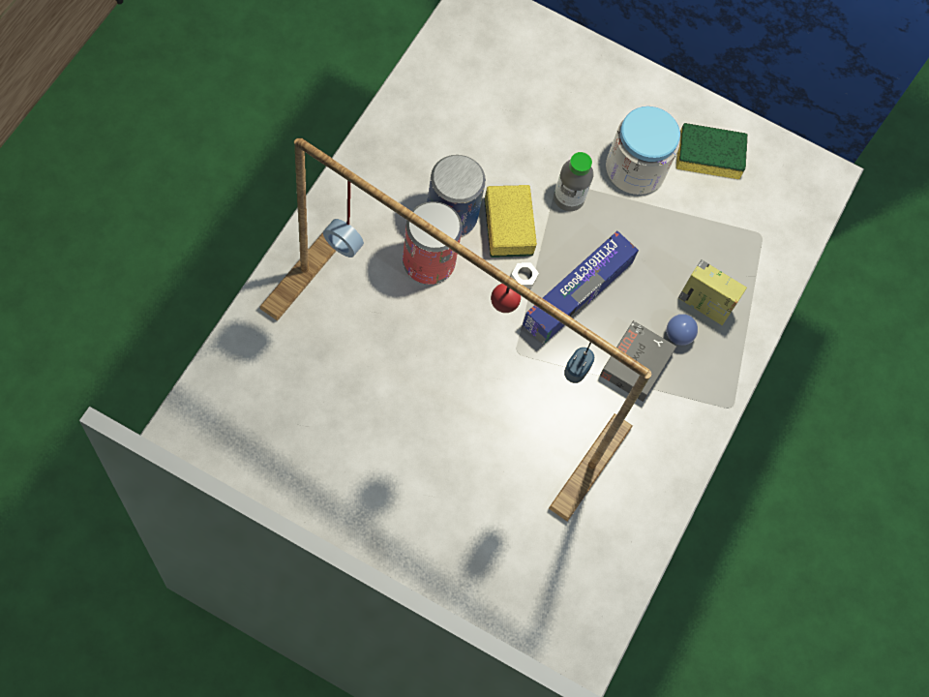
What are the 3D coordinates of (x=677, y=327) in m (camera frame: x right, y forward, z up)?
(0.289, 1.837, 0.028)

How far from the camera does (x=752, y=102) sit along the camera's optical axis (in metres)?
2.35

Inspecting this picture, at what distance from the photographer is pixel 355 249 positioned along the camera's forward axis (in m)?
1.65

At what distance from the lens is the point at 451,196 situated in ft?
5.91

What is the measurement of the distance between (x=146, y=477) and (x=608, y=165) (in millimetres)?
787

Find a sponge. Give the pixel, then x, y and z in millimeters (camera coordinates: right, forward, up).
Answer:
(510, 221), at (64, 1880, 176)

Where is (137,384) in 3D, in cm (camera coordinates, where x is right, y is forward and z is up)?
(-60.4, 251.2, -6.7)

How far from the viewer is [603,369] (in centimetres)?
181.9

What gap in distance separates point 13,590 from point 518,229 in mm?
1139

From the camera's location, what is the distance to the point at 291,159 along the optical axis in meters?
2.72

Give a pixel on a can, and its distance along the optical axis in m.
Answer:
(428, 252), 1.776 m

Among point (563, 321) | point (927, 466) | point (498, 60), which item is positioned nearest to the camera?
point (563, 321)

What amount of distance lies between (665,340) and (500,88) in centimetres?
46.0

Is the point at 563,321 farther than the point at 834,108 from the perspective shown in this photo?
No

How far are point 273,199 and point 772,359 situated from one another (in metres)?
1.03

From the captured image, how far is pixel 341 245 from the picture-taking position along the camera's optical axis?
167.2 centimetres

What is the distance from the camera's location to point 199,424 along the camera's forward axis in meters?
1.77

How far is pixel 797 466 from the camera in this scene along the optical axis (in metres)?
2.57

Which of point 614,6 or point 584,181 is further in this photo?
point 614,6
